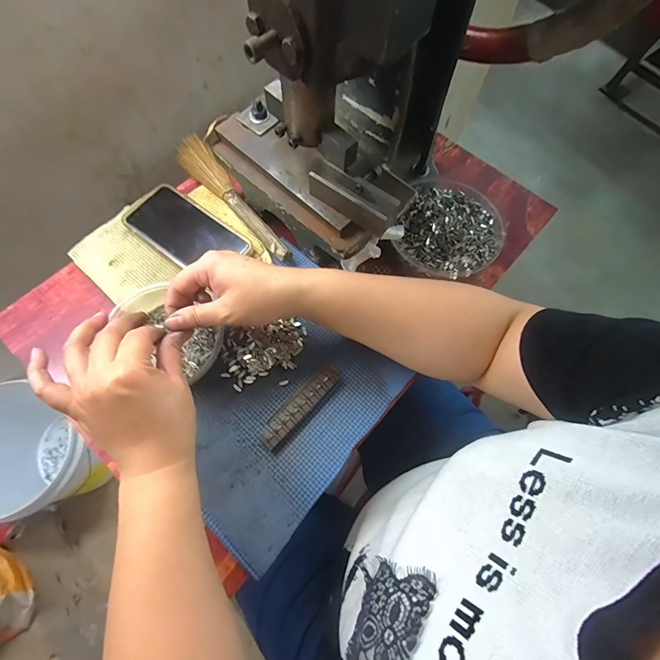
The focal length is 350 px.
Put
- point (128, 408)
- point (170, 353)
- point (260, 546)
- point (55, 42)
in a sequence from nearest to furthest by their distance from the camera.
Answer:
point (128, 408), point (170, 353), point (260, 546), point (55, 42)

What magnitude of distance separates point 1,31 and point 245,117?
26.1cm

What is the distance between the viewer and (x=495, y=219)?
43.0 cm

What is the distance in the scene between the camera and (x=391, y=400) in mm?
378

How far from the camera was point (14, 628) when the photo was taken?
2.206 ft

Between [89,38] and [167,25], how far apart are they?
0.095 m

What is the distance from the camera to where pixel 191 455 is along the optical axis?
0.892 ft

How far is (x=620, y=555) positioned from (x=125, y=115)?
0.695 meters

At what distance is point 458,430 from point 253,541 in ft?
1.024

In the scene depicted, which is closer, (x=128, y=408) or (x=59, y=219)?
(x=128, y=408)

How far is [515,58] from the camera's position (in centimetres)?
37.7

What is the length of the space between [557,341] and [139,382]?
330 mm

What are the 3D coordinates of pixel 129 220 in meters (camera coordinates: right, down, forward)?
(-0.246, -0.135, 0.432)

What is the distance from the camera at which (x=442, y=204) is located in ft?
1.424

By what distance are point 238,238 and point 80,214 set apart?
1.083ft

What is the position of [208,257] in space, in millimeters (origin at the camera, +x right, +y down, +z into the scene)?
(-103, -61, 297)

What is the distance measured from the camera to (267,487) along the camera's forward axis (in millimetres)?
344

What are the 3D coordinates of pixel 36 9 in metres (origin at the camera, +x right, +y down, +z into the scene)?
(-0.315, -0.343, 0.377)

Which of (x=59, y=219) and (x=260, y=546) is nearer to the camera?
(x=260, y=546)

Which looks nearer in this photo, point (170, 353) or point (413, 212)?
point (170, 353)

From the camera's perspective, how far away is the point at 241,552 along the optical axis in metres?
0.324

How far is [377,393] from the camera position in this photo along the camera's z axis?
0.380 metres

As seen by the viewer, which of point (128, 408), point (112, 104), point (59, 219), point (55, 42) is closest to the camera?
point (128, 408)
